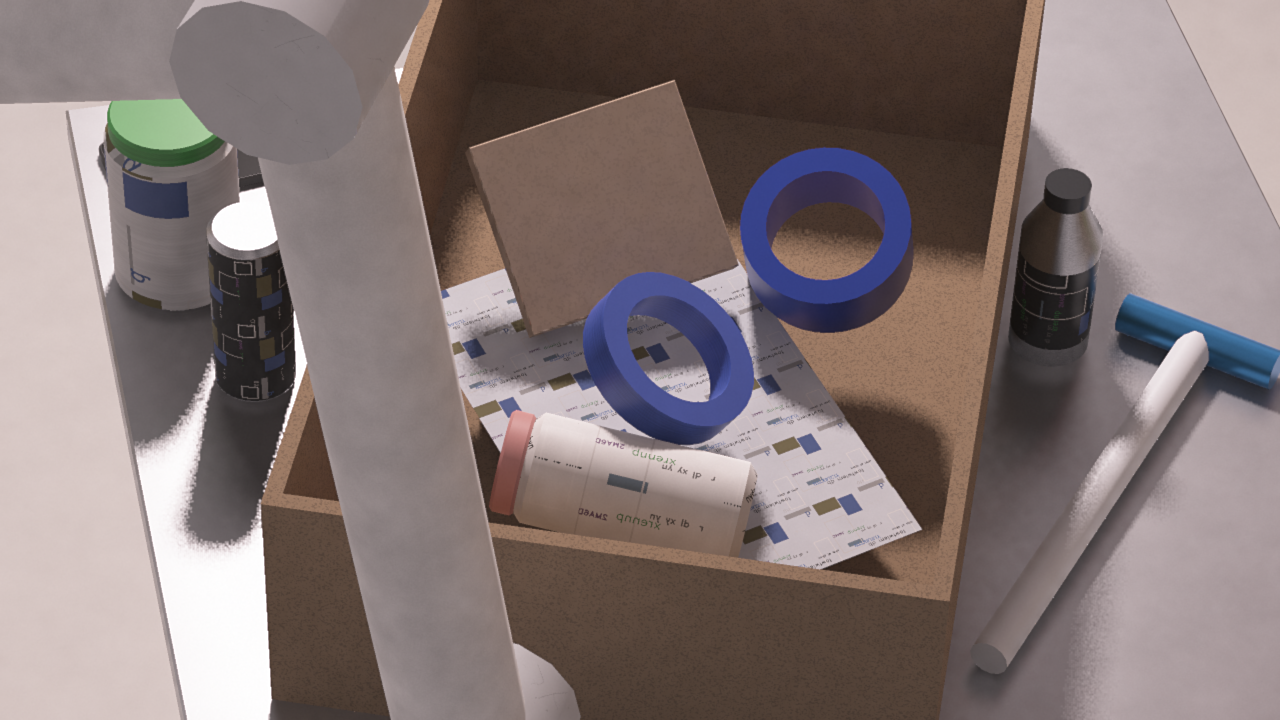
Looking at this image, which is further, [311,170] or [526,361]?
[526,361]

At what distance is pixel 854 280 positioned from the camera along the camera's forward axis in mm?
2618

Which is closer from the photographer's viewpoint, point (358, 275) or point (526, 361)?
point (358, 275)

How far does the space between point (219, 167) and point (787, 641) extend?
538 mm

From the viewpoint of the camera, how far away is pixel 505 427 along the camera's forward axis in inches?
102.14

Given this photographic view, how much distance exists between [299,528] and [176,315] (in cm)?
38.7

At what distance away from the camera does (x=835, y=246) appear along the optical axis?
280.7cm

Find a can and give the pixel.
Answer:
(249, 305)

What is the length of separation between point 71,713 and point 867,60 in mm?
1205

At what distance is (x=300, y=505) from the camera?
2389 millimetres

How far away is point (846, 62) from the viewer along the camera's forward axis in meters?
2.856

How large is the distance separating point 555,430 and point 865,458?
21.7cm

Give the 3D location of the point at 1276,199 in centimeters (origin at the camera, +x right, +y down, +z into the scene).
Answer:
(65.3, -16.5, 425.1)

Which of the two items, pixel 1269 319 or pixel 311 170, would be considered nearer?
pixel 311 170

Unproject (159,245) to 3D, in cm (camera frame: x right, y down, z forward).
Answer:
(-31.3, -7.5, 270.1)

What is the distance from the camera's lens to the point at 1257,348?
271.2cm

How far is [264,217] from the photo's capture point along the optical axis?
2.618 metres

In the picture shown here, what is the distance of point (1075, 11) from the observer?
3.000 metres
